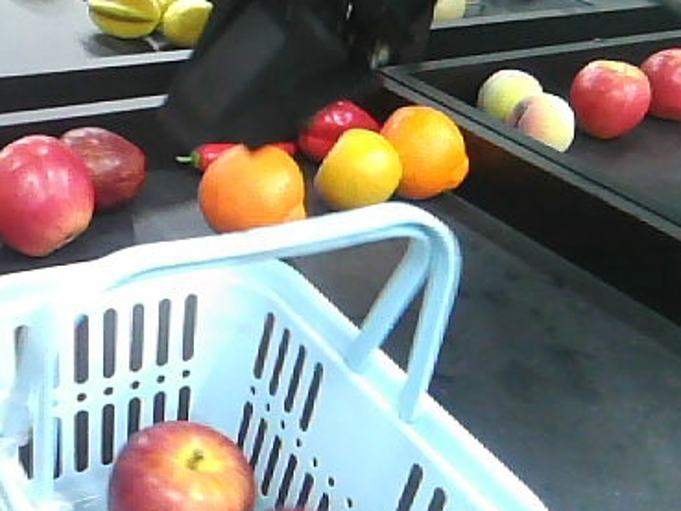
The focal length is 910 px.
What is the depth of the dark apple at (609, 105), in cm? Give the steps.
Real size ≈ 9.5 cm
Endpoints: (609, 59), (609, 137)
Size in the image = 137 - 59 = 78 px
Depth = focal length * real size / size in the image = 910 * 9.5 / 78 = 110.8 cm
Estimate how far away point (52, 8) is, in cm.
128.0
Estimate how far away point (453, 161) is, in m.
0.895
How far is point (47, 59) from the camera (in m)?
1.116
